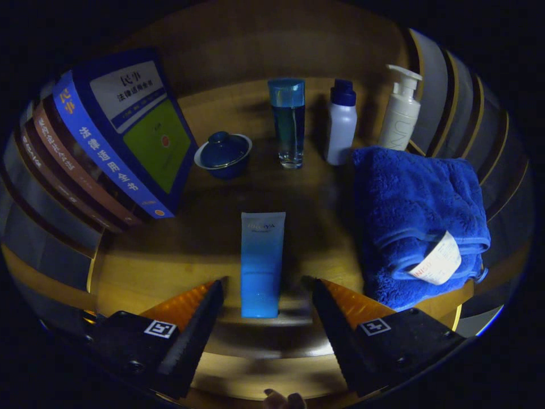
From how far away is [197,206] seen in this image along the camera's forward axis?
0.22 m

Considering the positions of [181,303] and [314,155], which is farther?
[314,155]

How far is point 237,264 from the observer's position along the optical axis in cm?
16.9

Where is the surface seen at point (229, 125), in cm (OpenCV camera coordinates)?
(-7.2, -15.3, 28.3)

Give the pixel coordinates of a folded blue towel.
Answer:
[411,209]

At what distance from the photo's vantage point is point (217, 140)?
20.1cm

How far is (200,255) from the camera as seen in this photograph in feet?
0.58

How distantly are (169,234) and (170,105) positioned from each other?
215 millimetres

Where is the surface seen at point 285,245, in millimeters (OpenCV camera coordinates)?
(13, 46, 176)

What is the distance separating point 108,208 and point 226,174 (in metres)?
0.17

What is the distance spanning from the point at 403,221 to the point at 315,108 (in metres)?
0.24

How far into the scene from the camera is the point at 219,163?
0.20 meters

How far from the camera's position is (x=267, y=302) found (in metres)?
0.13

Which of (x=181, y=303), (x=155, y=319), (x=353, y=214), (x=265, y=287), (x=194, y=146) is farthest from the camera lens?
(x=194, y=146)

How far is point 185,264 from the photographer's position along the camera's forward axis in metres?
0.17

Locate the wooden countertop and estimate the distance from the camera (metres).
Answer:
[173, 267], 0.171 metres

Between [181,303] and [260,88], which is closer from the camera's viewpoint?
[181,303]

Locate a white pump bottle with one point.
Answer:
[401, 111]

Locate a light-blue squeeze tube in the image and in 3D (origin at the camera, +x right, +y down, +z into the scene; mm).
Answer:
(262, 258), at (-8, 53, 153)

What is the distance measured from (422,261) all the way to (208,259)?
19.0 cm

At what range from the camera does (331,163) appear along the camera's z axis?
240 millimetres

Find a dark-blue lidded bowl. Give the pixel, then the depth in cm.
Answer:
(223, 153), 20.3 cm

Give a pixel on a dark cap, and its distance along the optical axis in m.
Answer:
[343, 95], 0.150 m
